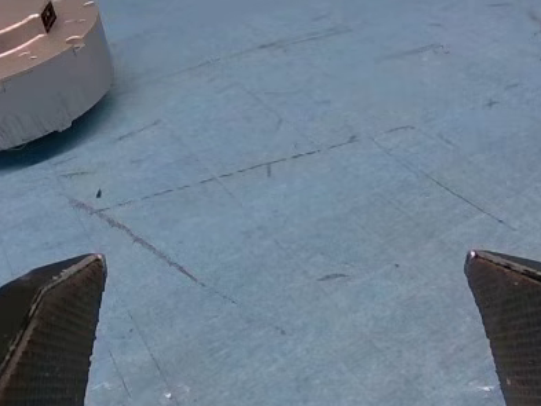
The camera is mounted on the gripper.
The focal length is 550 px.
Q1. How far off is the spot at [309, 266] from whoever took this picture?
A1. 0.151 m

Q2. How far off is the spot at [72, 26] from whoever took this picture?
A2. 0.206 m

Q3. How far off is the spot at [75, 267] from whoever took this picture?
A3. 0.089 m

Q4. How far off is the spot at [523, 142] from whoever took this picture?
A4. 0.187 m

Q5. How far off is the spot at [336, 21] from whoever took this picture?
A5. 0.278 m

